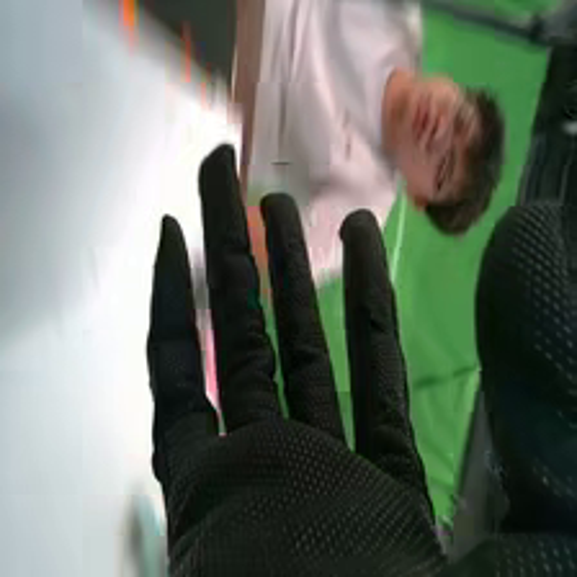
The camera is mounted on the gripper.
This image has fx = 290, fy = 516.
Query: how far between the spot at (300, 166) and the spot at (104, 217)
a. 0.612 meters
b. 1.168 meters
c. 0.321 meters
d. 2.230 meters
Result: a. 0.612 meters
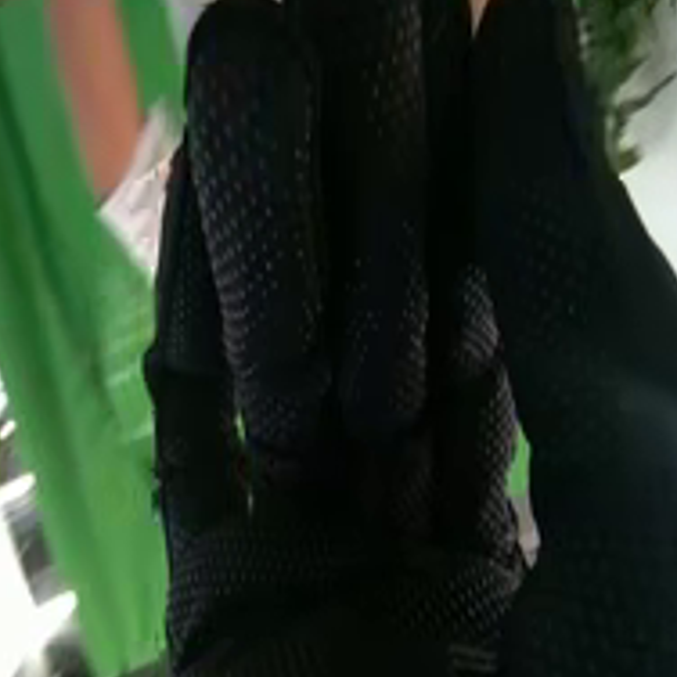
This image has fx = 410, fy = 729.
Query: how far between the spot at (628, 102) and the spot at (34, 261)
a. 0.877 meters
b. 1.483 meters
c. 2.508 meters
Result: c. 2.508 meters
